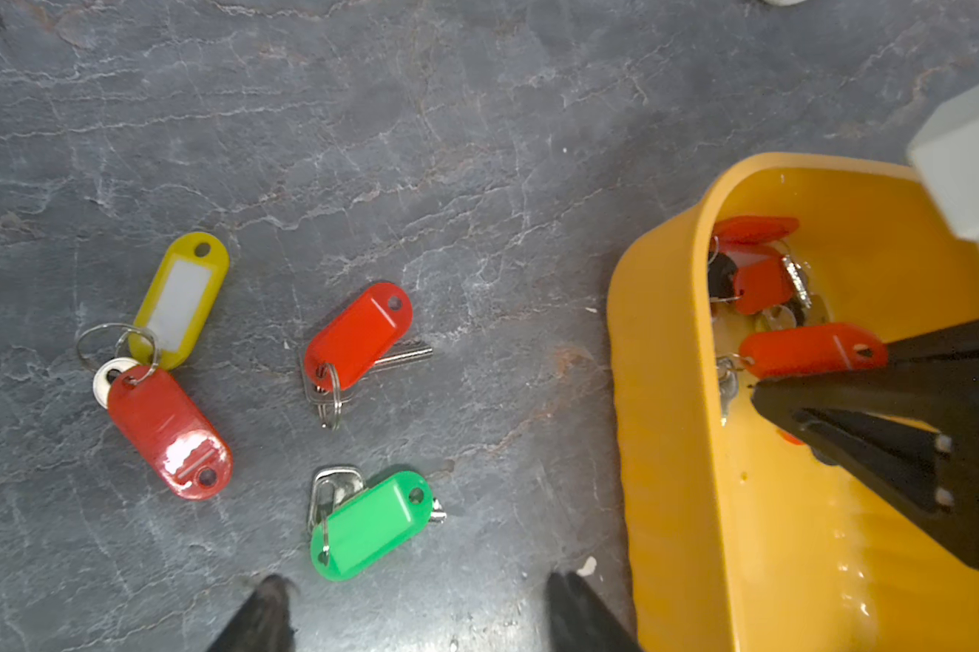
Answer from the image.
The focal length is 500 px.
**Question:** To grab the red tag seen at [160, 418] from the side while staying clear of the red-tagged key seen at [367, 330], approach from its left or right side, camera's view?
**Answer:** Left

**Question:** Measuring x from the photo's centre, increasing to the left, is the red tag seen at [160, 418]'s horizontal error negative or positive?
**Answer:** Positive

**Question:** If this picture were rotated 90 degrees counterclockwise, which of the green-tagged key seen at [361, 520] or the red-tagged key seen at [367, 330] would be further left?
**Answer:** The red-tagged key

